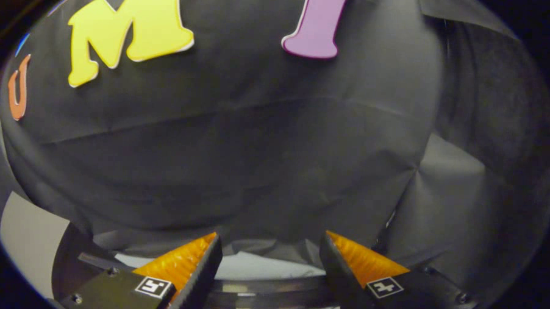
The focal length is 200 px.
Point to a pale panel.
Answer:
[28, 240]

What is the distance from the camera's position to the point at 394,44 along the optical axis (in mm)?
328

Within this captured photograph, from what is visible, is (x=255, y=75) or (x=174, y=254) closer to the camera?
(x=174, y=254)

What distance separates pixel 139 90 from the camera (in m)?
0.333

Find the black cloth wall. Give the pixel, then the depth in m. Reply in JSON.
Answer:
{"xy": [257, 142], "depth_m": 0.505}

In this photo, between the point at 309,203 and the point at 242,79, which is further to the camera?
the point at 309,203

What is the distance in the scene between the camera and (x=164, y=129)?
0.414 m

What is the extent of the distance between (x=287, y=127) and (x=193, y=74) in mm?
272

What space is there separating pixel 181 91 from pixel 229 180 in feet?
1.058

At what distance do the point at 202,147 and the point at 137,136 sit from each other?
0.179 metres

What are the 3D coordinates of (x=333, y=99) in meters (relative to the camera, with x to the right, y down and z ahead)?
(0.144, -0.157, 0.456)

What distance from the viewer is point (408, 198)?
49.7 centimetres

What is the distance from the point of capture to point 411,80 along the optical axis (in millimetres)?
364

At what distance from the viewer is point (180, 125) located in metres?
0.420

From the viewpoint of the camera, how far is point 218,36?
1.015ft

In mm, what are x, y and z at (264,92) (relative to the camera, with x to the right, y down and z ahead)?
(-24, -161, 422)

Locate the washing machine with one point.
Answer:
(269, 298)

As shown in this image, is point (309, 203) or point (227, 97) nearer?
point (227, 97)

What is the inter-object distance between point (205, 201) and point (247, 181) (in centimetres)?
17.0

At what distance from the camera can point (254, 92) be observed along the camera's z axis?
16.46 inches
